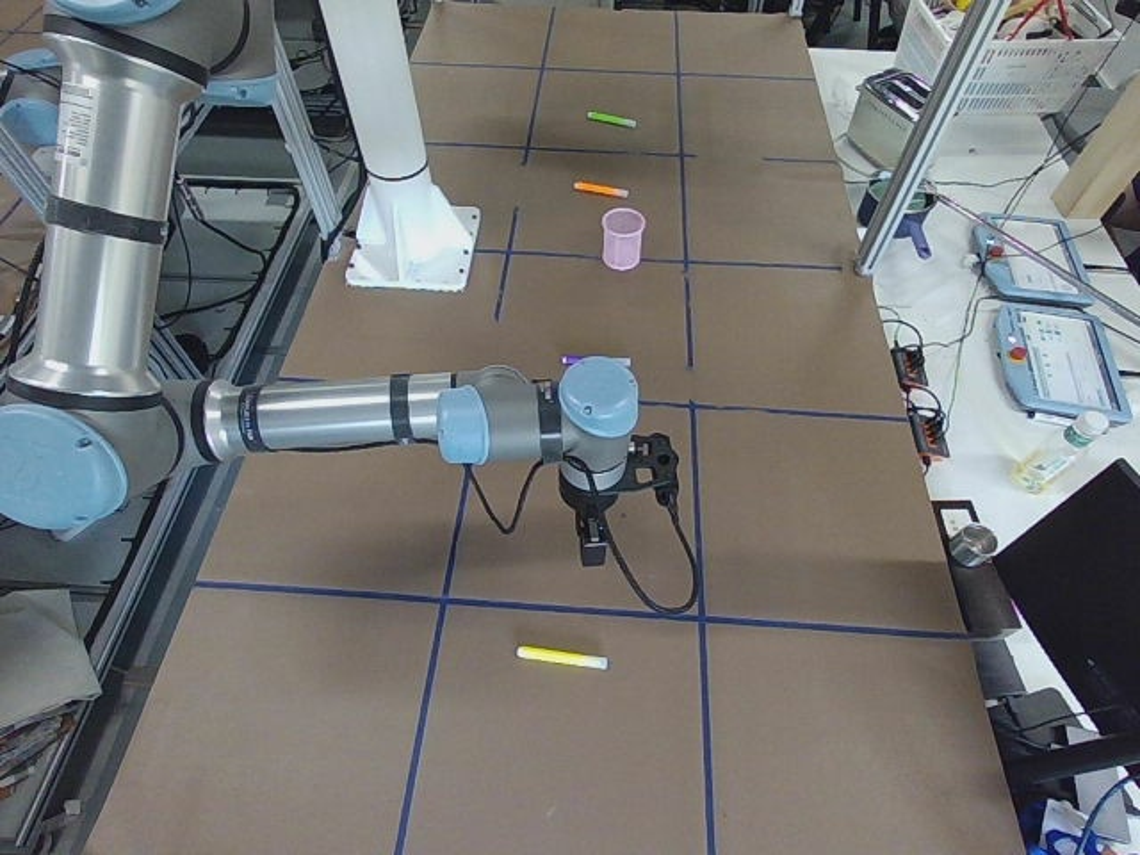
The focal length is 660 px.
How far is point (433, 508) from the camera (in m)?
1.118
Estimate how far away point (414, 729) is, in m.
0.919
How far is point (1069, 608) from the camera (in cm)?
88.0
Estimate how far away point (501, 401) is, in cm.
62.4
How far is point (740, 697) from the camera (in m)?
0.944
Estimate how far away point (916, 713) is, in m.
0.932
